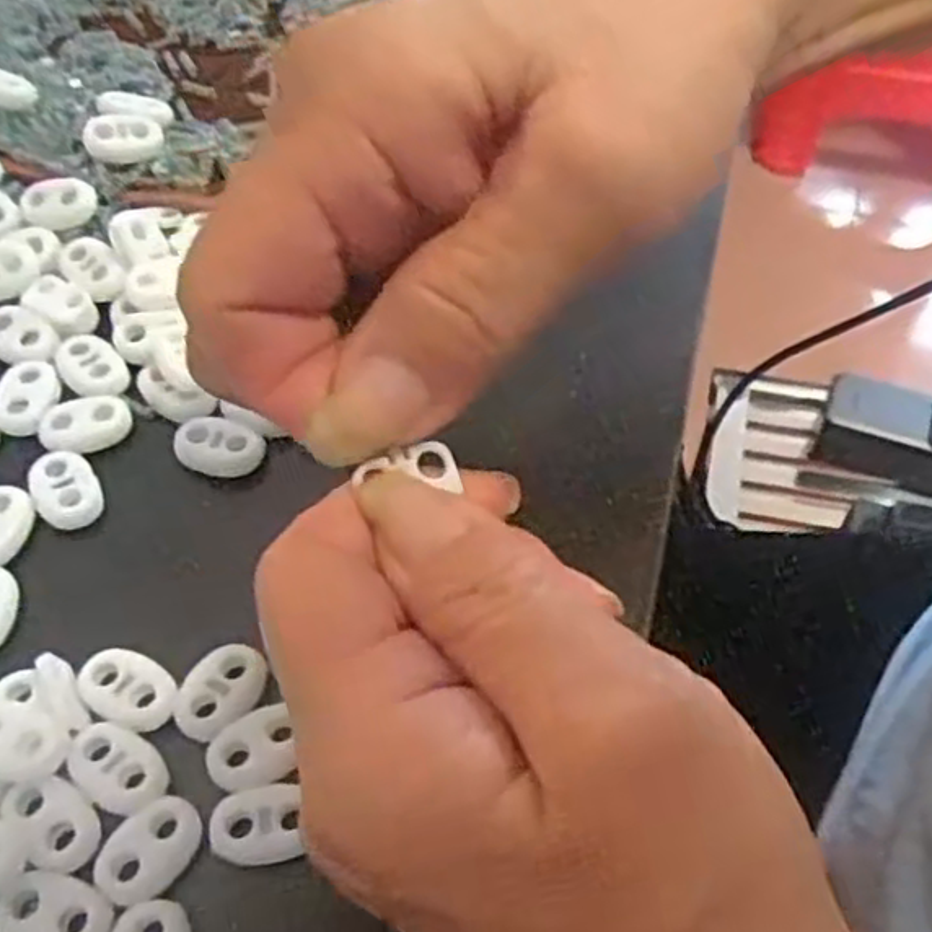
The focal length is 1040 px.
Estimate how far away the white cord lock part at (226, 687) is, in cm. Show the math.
Edge pixels: (175, 723), (264, 657)
Physical span ≈ 2.4 cm
Apparent span = √((264 − 175)² + (723 − 657)²) = 111 px
Distance from the camera = focal length × physical span / apparent span = 1040 × 2.4 / 111 = 22.5 cm
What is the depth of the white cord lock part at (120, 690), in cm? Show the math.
Edge pixels: (77, 690), (177, 690)
Physical span ≈ 2.2 cm
Apparent span = 177 − 77 = 100 px
Distance from the camera = focal length × physical span / apparent span = 1040 × 2.2 / 100 = 22.9 cm
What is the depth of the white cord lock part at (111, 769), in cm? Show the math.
Edge pixels: (81, 731), (152, 801)
Physical span ≈ 2.1 cm
Apparent span = √((152 − 81)² + (801 − 731)²) = 100 px
Distance from the camera = focal length × physical span / apparent span = 1040 × 2.1 / 100 = 21.8 cm
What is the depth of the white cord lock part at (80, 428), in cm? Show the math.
Edge pixels: (37, 433), (133, 419)
Physical span ≈ 2.5 cm
Apparent span = √((133 − 37)² + (433 − 419)²) = 97 px
Distance from the camera = focal length × physical span / apparent span = 1040 × 2.5 / 97 = 26.8 cm
